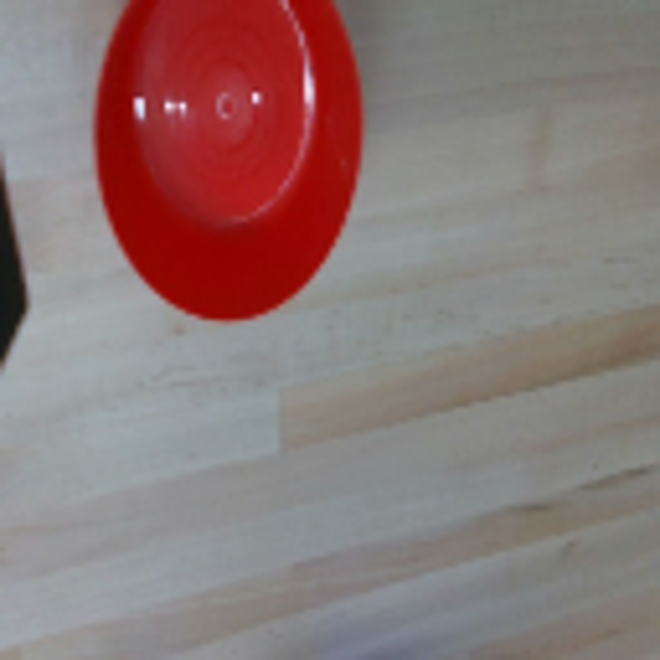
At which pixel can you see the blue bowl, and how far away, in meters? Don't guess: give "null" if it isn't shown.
null

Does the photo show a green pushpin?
No.

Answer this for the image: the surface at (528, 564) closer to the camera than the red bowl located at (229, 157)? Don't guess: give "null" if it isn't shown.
No.

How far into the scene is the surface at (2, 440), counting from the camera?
0.348 metres.

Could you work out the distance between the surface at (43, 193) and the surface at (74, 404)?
0.091 metres.

